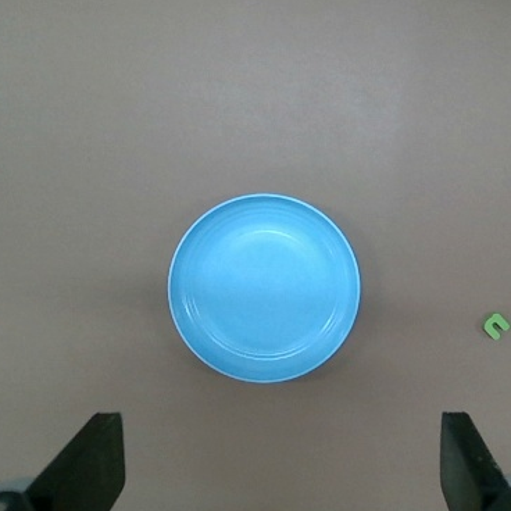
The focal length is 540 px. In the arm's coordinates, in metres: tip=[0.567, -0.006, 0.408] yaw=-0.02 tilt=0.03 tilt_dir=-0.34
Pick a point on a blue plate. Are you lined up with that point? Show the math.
Blue plate: at (263, 275)
Where the gripper would land: (296, 240)
Error right in the image ≈ -0.036 m
Error up in the image ≈ -0.036 m
Image right, in the arm's axes = (cos(yaw), sin(yaw)) = (cos(-0.02), sin(-0.02)) = (1.000, -0.020)
Image up, in the arm's axes = (-sin(yaw), cos(yaw)) = (0.020, 1.000)
Move = error right * image right + error up * image up = -0.036 * (1.000, -0.020) + (-0.036) * (0.020, 1.000) = (-0.037, -0.035) m
Target = tip + move = (0.567, -0.006) + (-0.037, -0.035) = (0.530, -0.041) m
Distance to move = sqrt((-0.037)^2 + (-0.035)^2) = 0.051 m
Lined up (within 0.02 m)? 0.051 >= 0.02, so no
